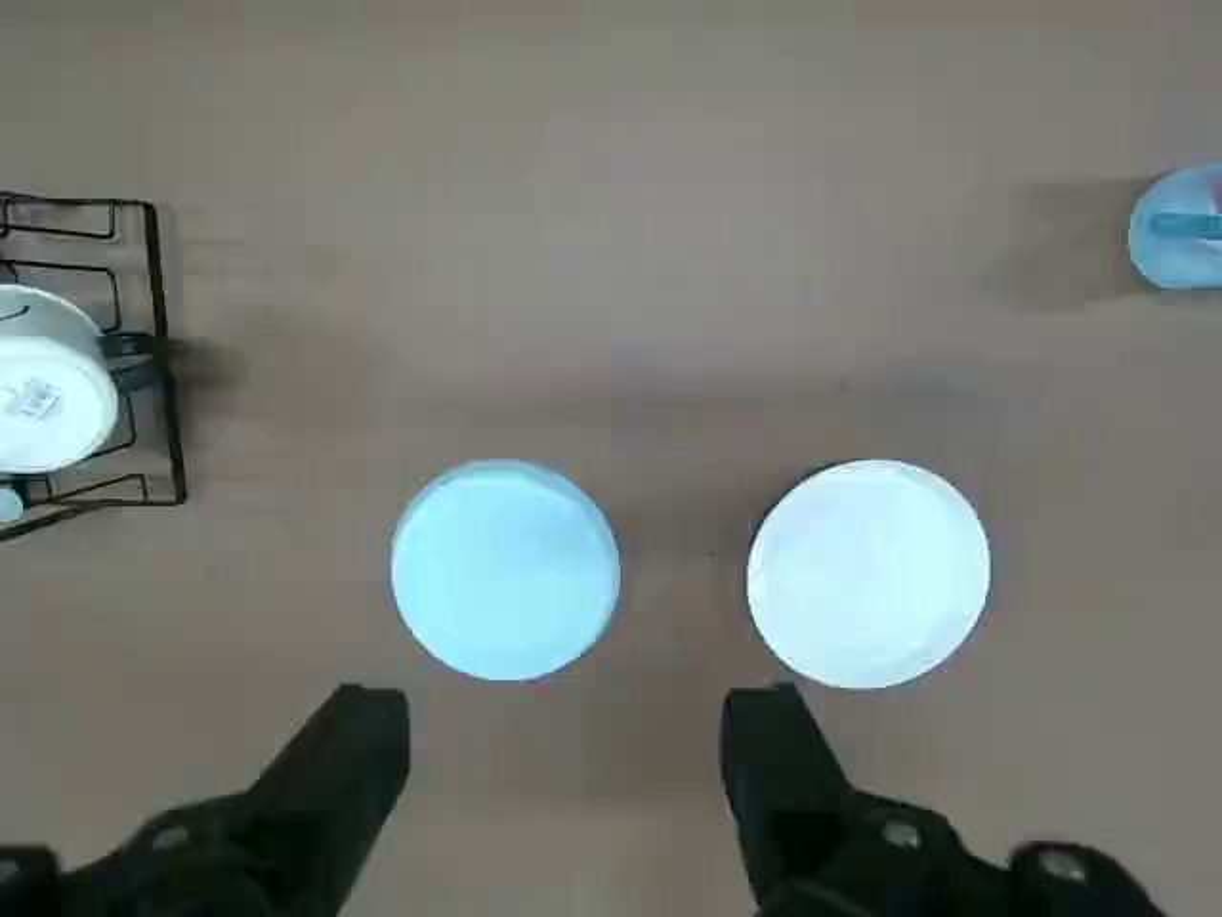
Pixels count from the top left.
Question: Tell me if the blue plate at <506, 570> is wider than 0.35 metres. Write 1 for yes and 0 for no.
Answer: 0

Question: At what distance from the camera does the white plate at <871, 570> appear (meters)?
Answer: Roughly 0.572 metres.

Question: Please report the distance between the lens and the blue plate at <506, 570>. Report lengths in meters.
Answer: I'd say 0.545 metres.

